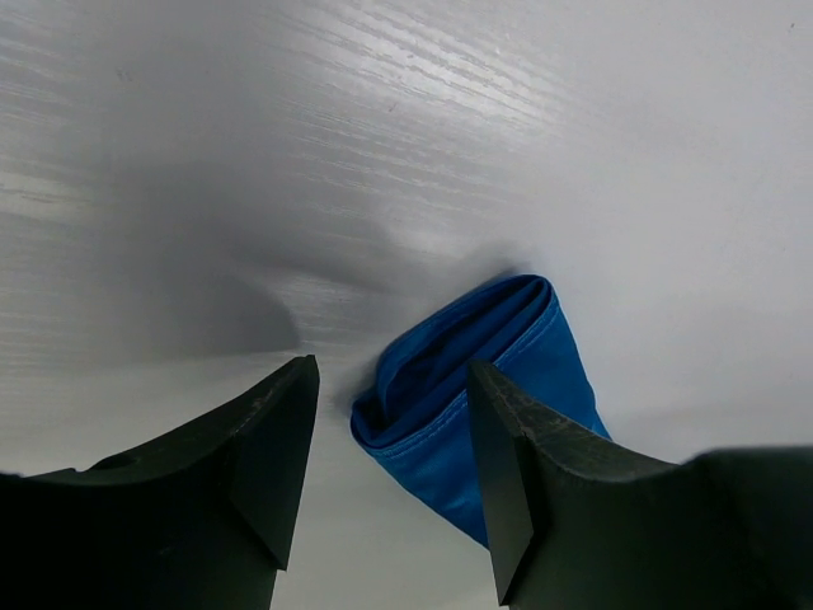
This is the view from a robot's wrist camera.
How close are the fingertips to the narrow bright blue cloth pouch, distance-wise in inches?

1.0 inches

